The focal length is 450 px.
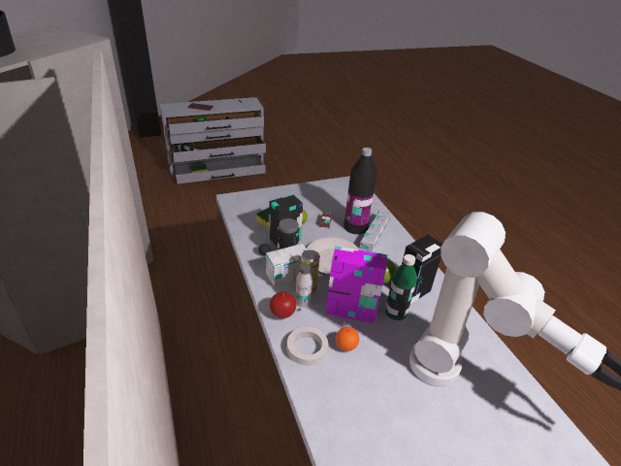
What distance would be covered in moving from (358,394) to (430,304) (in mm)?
396

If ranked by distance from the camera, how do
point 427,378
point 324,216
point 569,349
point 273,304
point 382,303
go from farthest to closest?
point 324,216
point 382,303
point 273,304
point 427,378
point 569,349

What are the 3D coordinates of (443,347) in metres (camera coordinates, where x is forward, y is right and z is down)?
(1.050, 0.311, 0.266)

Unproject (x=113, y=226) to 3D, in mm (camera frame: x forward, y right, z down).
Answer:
(771, -338, -11)

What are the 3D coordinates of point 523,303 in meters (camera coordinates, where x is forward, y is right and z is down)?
(0.921, 0.436, 0.144)

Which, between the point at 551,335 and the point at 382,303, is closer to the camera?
the point at 551,335

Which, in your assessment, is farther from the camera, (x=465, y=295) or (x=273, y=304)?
(x=273, y=304)

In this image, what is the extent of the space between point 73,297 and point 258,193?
0.87 metres

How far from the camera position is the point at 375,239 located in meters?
1.53

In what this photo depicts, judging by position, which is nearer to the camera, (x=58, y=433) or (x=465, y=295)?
(x=465, y=295)

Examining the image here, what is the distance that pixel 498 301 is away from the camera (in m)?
0.94

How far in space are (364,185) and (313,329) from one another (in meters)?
0.52

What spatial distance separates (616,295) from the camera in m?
2.41

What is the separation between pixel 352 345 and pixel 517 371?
17.23 inches

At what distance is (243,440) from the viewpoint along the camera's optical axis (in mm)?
1663

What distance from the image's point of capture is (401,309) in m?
1.26

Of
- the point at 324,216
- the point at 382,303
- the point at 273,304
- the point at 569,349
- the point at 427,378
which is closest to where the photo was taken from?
the point at 569,349

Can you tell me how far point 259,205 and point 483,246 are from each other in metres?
1.01

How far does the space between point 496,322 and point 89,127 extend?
1624 millimetres

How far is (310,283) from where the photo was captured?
126.5 centimetres

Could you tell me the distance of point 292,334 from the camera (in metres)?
1.20

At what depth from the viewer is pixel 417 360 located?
1140 mm

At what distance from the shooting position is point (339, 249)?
47.40 inches
